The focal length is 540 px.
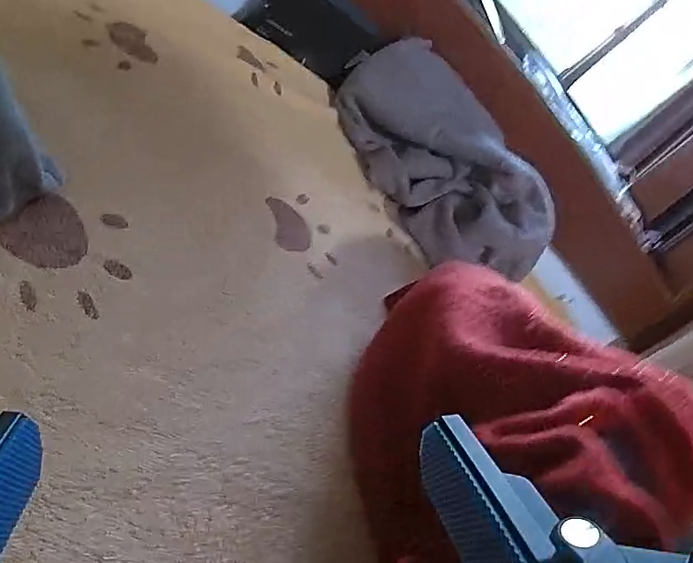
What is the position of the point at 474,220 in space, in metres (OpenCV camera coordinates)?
(0.113, -0.052, 0.465)

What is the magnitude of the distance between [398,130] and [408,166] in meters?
0.036

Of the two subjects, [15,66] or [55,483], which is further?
[15,66]

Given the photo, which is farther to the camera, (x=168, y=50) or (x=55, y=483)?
(x=168, y=50)

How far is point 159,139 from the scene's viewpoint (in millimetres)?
276

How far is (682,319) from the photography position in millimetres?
851

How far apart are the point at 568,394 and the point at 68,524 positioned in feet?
0.620

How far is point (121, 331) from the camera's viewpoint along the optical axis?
7.60 inches

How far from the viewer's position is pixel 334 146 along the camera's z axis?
0.452 metres

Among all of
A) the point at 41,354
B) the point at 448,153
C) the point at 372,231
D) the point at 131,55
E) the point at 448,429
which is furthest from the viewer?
the point at 448,153

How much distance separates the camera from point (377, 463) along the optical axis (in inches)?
10.33

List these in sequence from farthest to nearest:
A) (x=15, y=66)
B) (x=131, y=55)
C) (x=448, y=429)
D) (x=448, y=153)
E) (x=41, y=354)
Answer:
(x=448, y=153) → (x=131, y=55) → (x=15, y=66) → (x=41, y=354) → (x=448, y=429)

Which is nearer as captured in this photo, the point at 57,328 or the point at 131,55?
the point at 57,328

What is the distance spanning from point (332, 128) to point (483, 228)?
15.9 cm

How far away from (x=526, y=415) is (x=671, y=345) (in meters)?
0.826

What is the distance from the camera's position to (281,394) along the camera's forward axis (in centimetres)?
24.4

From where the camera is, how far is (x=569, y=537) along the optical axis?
0.240 ft

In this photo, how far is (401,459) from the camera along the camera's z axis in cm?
25.2

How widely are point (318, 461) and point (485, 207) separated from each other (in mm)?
301

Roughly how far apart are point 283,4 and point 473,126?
8.26 inches

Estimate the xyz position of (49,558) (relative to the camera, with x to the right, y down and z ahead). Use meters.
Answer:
(-0.083, 0.084, 0.128)

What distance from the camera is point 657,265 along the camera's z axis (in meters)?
0.825

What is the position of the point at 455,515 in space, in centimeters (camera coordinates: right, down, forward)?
(2.2, 4.4, 9.6)
